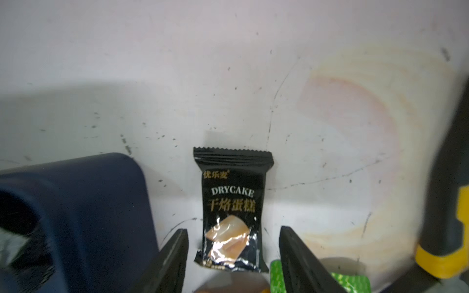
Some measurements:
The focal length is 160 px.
The fingertips would draw level with the black packet at (235,170) after a forward move of 3 cm.
The tool-frame vertical offset from the gripper line to the green packet at (354,282) comes out to 4 cm down.
The green packet at (354,282) is positioned to the gripper's right.
